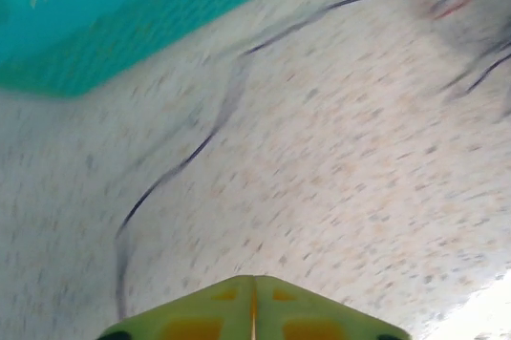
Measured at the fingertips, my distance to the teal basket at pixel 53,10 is one hundred five millimetres.
